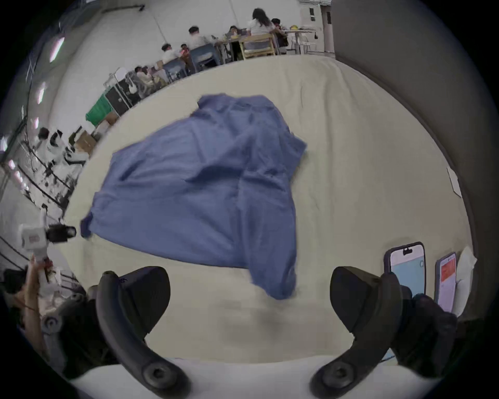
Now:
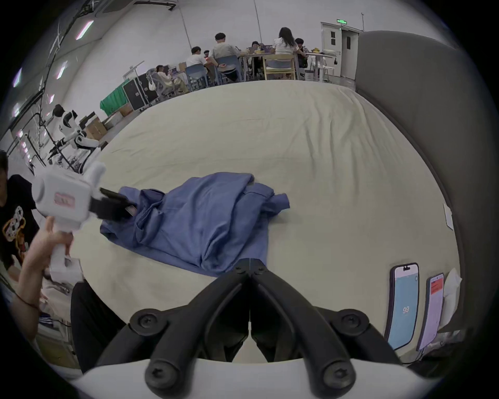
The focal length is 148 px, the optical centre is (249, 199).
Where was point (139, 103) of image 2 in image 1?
[123, 108]
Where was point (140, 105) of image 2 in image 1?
[125, 110]
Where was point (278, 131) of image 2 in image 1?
hidden
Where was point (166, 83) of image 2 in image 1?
[147, 83]
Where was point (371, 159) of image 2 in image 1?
[351, 119]
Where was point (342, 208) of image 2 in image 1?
[311, 177]
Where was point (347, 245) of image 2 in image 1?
[319, 223]
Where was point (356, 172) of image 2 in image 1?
[331, 134]
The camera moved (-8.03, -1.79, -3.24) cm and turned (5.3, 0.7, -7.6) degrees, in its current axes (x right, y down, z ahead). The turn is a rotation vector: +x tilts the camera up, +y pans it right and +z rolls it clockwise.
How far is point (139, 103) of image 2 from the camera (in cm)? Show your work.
In image 1: (123, 108)
Lens distortion: too large to triangulate
Depth ~ 338.7 cm
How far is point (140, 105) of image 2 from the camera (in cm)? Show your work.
In image 1: (125, 110)
Lens distortion: too large to triangulate
Depth ~ 347.6 cm
